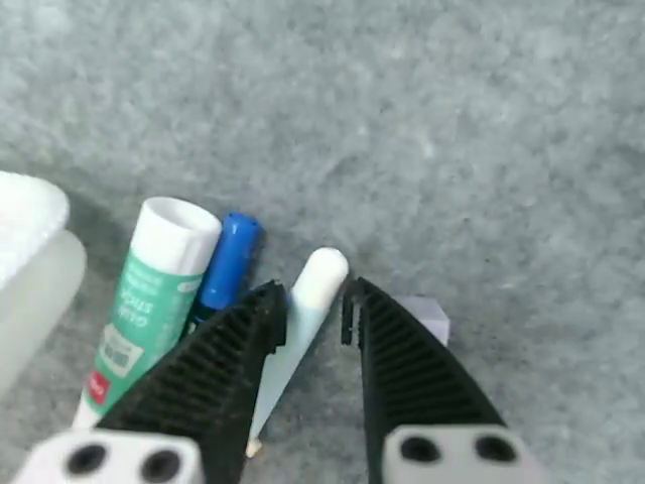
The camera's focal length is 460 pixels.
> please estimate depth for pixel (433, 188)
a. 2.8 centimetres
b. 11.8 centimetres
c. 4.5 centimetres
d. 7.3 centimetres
b
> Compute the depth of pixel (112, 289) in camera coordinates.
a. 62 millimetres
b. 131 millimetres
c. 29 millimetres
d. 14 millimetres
b
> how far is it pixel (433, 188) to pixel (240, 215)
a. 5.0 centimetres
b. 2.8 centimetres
a
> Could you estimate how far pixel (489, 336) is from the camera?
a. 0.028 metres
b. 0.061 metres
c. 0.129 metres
c
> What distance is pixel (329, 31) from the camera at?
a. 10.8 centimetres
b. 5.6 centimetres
a
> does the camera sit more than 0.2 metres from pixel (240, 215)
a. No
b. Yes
a
